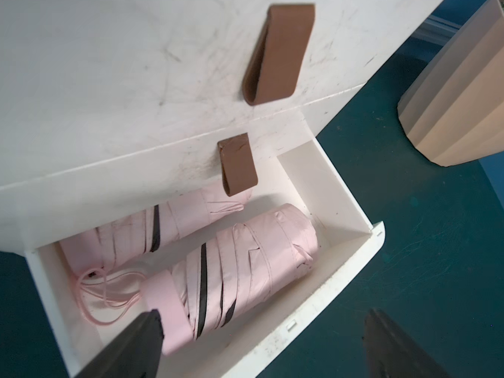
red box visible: No
